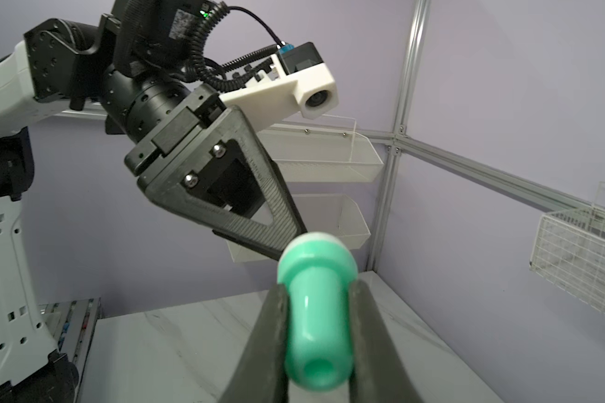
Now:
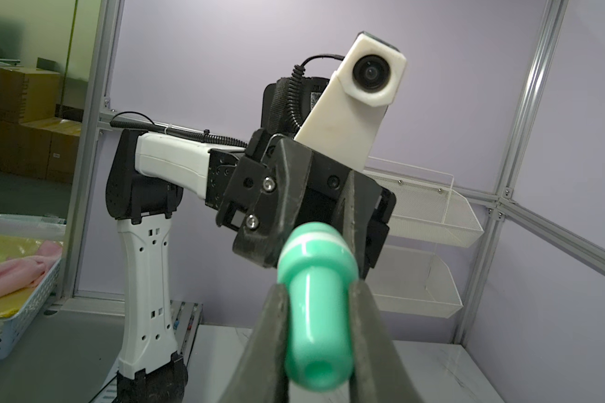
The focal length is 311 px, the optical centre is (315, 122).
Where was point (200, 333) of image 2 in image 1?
[99, 328]
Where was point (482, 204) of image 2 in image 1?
[382, 143]
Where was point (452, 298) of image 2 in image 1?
[361, 230]
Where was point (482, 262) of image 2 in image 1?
[385, 195]
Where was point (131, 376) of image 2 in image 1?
out of view
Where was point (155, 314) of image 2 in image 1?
[14, 315]
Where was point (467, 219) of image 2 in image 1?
[370, 157]
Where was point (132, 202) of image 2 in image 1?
out of view
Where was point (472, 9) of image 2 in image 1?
out of view
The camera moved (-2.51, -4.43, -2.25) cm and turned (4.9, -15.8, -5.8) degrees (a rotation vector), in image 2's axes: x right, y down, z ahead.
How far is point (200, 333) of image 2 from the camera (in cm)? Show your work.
In image 1: (99, 328)
Lens distortion: small, but non-square pixels can throw off triangulation
Estimated depth ≈ 69.9 cm
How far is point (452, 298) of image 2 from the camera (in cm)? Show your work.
In image 1: (361, 230)
Lens distortion: small, but non-square pixels can throw off triangulation
Estimated depth ≈ 72.1 cm
